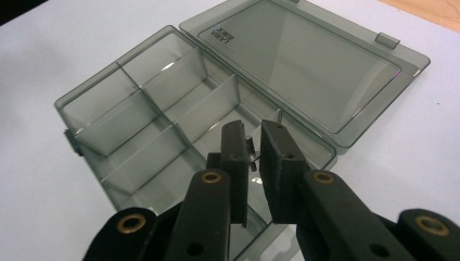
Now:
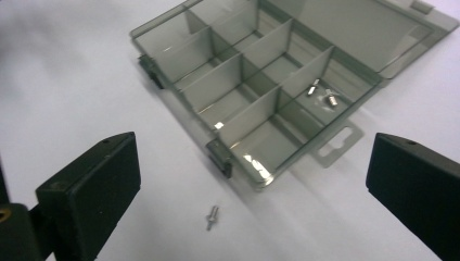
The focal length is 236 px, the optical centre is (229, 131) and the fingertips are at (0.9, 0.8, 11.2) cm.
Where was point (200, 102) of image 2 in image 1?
[139, 177]
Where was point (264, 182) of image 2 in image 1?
out of view
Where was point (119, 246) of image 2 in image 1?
out of view
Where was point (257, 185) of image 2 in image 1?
out of view
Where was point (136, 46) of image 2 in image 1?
[62, 118]
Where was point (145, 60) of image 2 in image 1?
[69, 136]
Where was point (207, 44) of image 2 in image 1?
[146, 105]
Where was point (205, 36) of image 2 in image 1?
[141, 98]
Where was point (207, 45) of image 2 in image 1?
[146, 106]
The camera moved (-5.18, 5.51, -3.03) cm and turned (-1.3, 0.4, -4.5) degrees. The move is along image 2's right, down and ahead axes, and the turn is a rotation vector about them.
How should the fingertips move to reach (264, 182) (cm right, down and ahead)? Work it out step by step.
Same point in image 1: out of view, so can't triangulate
Depth ≈ 15.2 cm
Right of the camera = (x - centre x) × depth / focal length = (264 - 229) × 15.2 / 236 = 2.3 cm
Down from the camera = (y - centre y) × depth / focal length = (182 - 131) × 15.2 / 236 = 3.3 cm
From the fingertips = (right, down, depth) - fingertips = (2.3, 3.3, 15.2) - (0.9, 0.8, 11.2) = (1.4, 2.5, 4.0) cm
Is that point where the fingertips would close? no
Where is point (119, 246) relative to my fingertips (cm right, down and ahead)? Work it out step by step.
Same point in image 1: out of view, so can't triangulate
Depth ≈ 18.3 cm
Right of the camera = (x - centre x) × depth / focal length = (119 - 229) × 18.3 / 236 = -8.5 cm
Down from the camera = (y - centre y) × depth / focal length = (246 - 131) × 18.3 / 236 = 8.9 cm
From the fingertips = (right, down, depth) - fingertips = (-8.5, 8.9, 18.3) - (0.9, 0.8, 11.2) = (-9.4, 8.1, 7.1) cm
Is that point where the fingertips would close? no
